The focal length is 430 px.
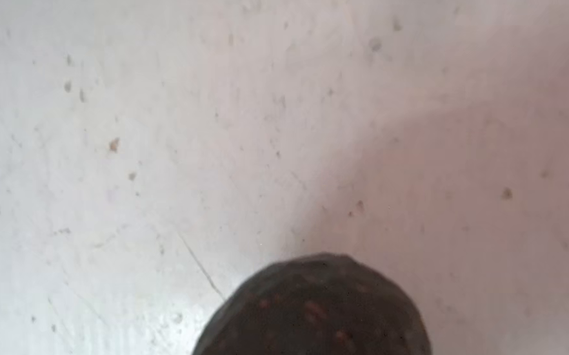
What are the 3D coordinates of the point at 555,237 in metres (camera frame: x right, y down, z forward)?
(0.064, 0.013, 0.099)

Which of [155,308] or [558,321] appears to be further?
[155,308]

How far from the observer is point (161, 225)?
12.4 cm

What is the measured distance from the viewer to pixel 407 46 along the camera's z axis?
0.10 meters

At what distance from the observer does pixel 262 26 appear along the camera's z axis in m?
0.11

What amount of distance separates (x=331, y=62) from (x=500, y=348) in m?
0.08

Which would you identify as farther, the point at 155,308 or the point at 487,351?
the point at 155,308

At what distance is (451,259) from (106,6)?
10.9 cm

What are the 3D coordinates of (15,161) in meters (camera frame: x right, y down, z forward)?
(-0.080, -0.004, 0.133)

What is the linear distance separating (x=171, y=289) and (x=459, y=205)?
0.268 feet

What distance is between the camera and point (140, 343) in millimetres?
130

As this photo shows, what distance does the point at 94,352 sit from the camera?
13.5cm

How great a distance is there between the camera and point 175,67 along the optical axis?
117 millimetres

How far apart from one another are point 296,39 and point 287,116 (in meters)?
0.02

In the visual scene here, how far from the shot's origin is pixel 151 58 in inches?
4.67

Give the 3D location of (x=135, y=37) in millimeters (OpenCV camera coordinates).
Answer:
(-39, -34, 119)

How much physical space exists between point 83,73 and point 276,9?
2.23 inches

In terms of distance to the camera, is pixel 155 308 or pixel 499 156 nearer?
pixel 499 156

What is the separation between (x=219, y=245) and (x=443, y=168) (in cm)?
6.2

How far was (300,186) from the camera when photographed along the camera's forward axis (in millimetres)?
113

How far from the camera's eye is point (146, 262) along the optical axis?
12.6cm
